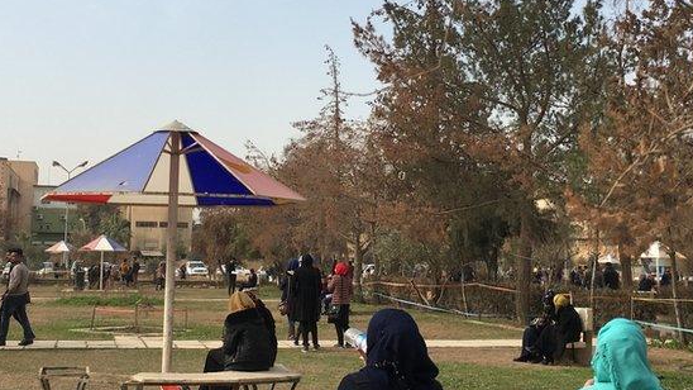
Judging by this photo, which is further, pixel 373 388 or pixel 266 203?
pixel 266 203

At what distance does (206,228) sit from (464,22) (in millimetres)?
37054

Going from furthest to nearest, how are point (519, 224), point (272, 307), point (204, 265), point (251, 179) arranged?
1. point (204, 265)
2. point (272, 307)
3. point (519, 224)
4. point (251, 179)

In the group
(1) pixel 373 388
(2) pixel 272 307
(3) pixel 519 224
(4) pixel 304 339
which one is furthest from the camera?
(2) pixel 272 307

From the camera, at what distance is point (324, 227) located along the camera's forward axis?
3954cm

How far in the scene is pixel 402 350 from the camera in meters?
3.66

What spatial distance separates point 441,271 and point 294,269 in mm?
24067

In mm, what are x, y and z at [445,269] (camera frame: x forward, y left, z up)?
(41782, -4263, -3193)

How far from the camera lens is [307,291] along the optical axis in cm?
1688

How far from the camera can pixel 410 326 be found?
3674mm

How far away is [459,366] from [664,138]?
11.0m

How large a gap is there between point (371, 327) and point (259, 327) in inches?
211

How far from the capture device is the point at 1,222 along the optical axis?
65423mm

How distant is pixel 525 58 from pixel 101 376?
17603 mm

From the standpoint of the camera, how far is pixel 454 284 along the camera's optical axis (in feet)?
111

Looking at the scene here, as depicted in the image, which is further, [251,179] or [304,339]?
[304,339]

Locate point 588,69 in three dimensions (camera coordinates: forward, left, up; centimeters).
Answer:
(2402, -589, 305)

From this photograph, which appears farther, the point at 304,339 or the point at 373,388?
the point at 304,339

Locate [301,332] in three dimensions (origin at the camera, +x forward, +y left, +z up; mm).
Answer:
(17678, 825, -2521)

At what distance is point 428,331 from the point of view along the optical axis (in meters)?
23.3

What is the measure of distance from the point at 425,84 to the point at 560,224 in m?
7.73

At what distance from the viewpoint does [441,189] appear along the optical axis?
83.2 ft

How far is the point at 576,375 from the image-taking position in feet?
46.2
